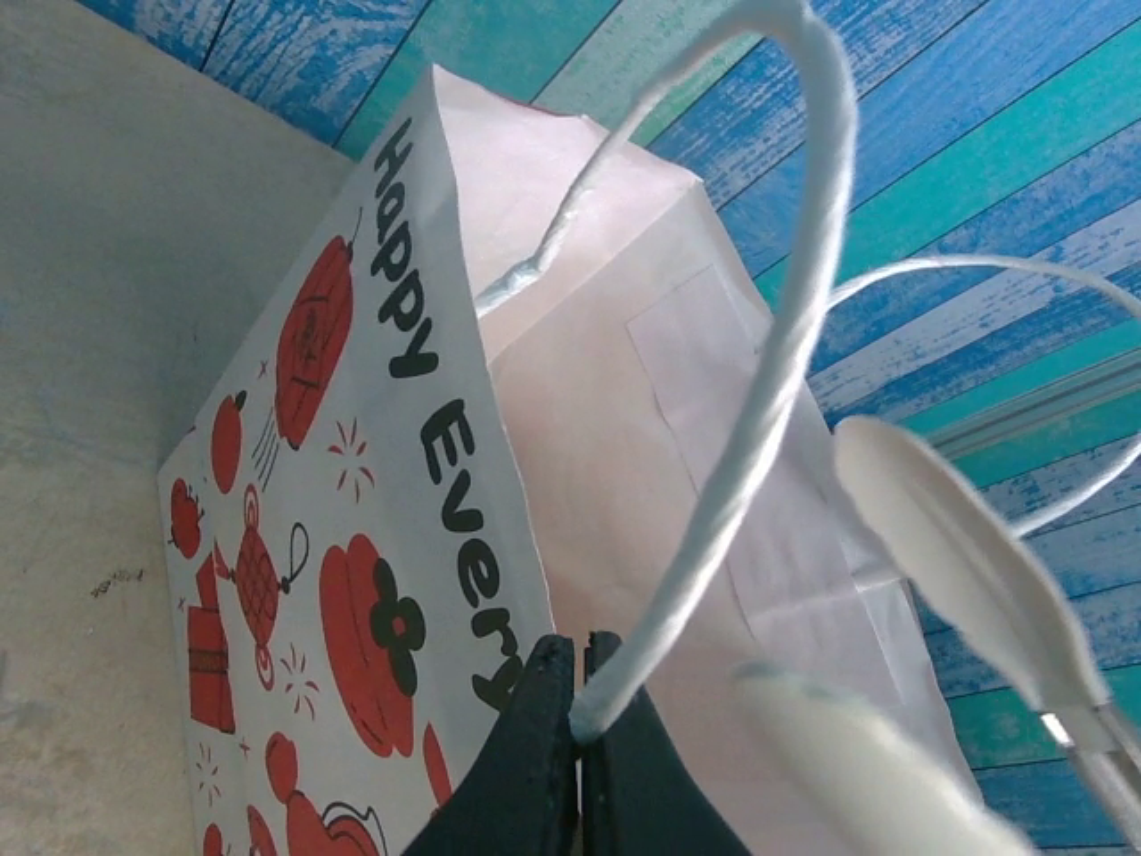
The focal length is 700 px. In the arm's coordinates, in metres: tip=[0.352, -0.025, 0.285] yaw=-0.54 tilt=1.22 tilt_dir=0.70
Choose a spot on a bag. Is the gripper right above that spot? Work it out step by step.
Bag: at (624, 357)
Going straight down, the gripper lands at: (104, 833)
Offset right in the picture ≈ 0.082 m
Offset up in the picture ≈ 0.147 m
Picture right, in the arm's axes = (cos(yaw), sin(yaw)) = (cos(-0.54), sin(-0.54)) = (0.858, -0.514)
Picture up, in the arm's axes = (-sin(yaw), cos(yaw)) = (0.514, 0.858)
Move = offset right × picture right + offset up × picture up = 0.082 × (0.858, -0.514) + 0.147 × (0.514, 0.858) = (0.146, 0.084) m
New position = tip + move = (0.352, -0.025) + (0.146, 0.084) = (0.498, 0.059) m
Length of the move = √(0.146² + 0.084²) = 0.168 m
Lined up (within 0.02 m)? 0.168 ≥ 0.02, so no
